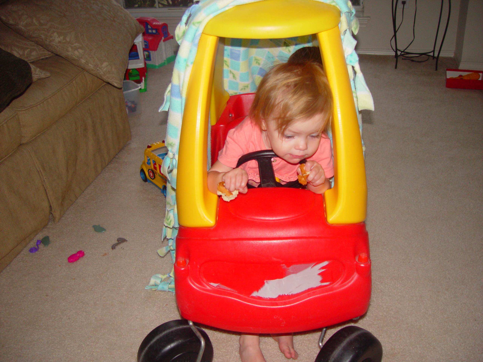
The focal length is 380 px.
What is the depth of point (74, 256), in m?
1.120
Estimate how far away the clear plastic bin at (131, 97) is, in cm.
192.9
